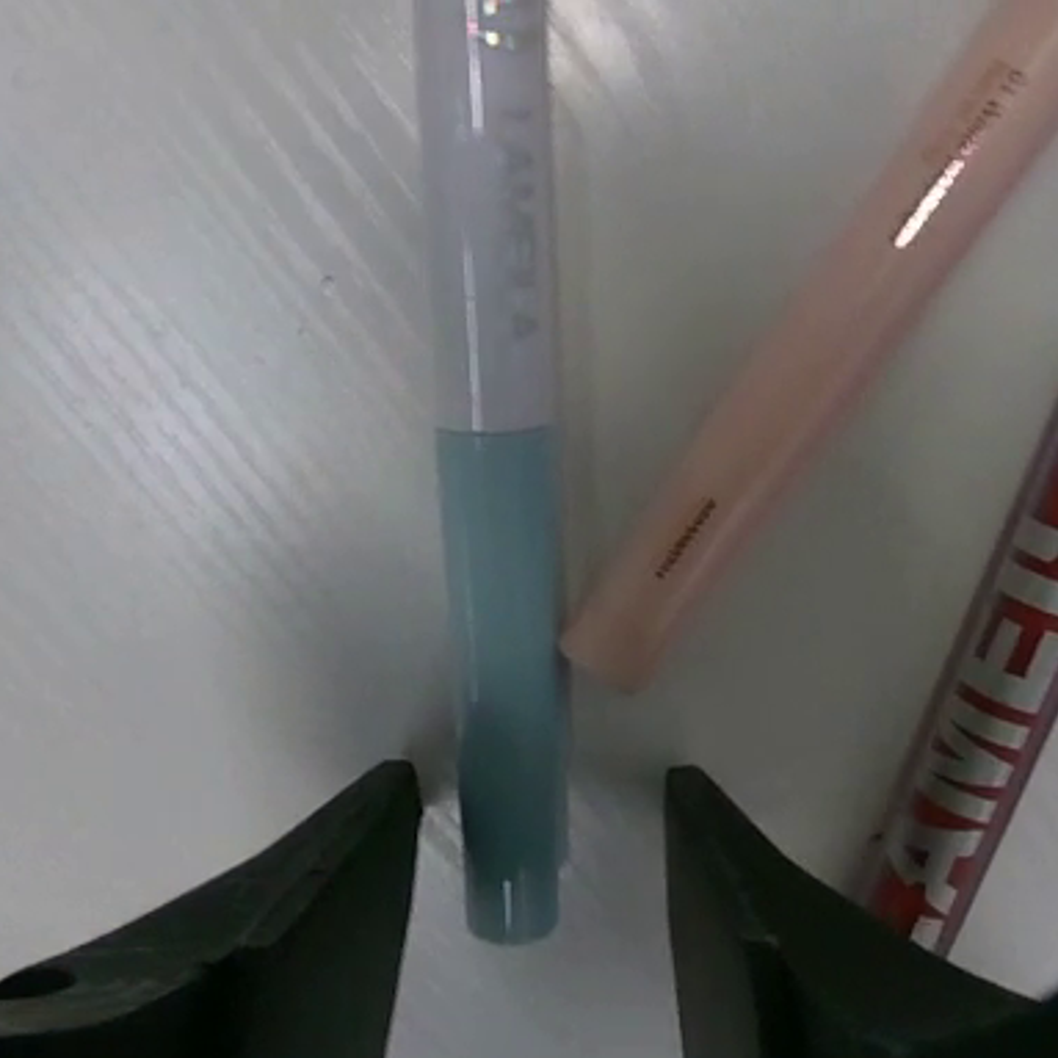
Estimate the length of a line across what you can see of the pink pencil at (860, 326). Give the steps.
Actual size ≈ 1.2 cm
Edge pixels: (807, 286), (891, 349)
Size in the image = sqrt((891 - 807)^2 + (349 - 286)^2) = 105 px
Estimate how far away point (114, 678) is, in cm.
14.6
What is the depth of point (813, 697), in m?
0.143
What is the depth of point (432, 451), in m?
0.132
